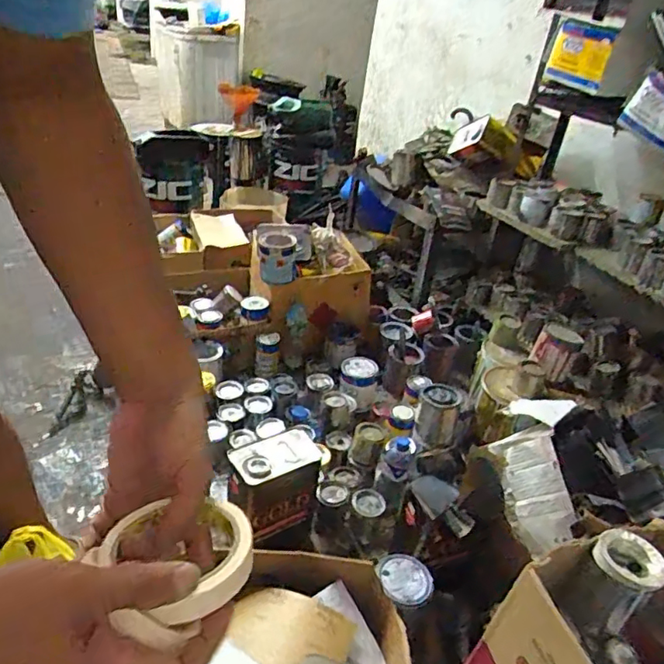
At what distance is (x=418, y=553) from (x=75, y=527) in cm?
73.4

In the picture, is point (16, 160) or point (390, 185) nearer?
point (16, 160)

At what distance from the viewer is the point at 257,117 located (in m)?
2.579

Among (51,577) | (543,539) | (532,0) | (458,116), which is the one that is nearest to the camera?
(51,577)

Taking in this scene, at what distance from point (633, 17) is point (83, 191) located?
1.293 m

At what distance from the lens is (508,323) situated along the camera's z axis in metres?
1.641

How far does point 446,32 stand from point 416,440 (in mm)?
1683

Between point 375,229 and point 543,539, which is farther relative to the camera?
point 375,229

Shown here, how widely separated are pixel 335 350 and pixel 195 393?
1.182 metres

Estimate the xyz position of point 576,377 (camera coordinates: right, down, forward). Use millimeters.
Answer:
(650, 121, 1484)

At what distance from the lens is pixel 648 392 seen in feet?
4.459

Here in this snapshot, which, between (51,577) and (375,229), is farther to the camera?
(375,229)

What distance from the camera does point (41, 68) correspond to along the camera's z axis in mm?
367

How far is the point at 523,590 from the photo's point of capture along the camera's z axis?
2.026ft

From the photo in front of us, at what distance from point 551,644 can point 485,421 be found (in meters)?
0.898

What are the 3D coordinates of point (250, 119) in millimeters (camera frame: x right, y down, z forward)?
(-379, -992, 2595)

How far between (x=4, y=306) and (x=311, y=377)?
1381mm

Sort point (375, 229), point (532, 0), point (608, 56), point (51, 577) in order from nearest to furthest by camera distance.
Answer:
point (51, 577)
point (608, 56)
point (532, 0)
point (375, 229)

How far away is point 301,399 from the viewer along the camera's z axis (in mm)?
1482

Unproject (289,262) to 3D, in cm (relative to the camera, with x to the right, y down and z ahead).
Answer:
(-12.1, -19.9, 159.2)

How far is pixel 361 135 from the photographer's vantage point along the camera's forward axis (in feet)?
9.010

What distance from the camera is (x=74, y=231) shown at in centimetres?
41.5

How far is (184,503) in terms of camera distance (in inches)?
15.66
